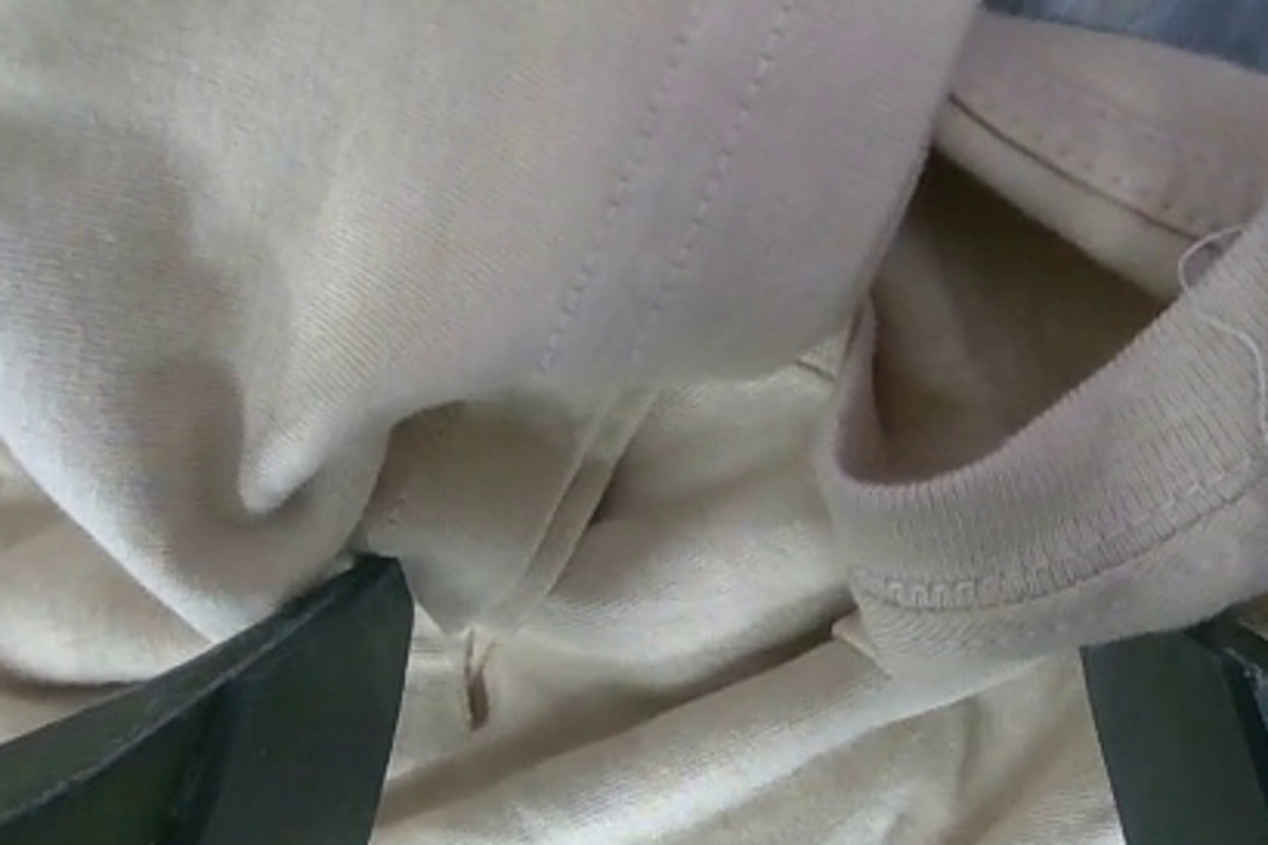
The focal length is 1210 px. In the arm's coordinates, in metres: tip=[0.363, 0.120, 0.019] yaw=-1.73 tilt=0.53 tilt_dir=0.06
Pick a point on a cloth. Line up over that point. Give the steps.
Cloth: at (363, 119)
Going straight down, the gripper lands at: (747, 576)
Offset right in the image ≈ -0.033 m
Offset up in the image ≈ 0.059 m
Image right, in the arm's axes = (cos(yaw), sin(yaw)) = (cos(-1.73), sin(-1.73)) = (-0.159, -0.987)
Image up, in the arm's axes = (-sin(yaw), cos(yaw)) = (0.987, -0.159)
Move = offset right × image right + offset up × image up = -0.033 × (-0.159, -0.987) + 0.059 × (0.987, -0.159) = (0.063, 0.023) m
Target = tip + move = (0.363, 0.120) + (0.063, 0.023) = (0.426, 0.143) m
Distance to move = √(0.063² + 0.023²) = 0.067 m
Lined up before the move (within 0.02 m)? 0.067 ≥ 0.02, so no
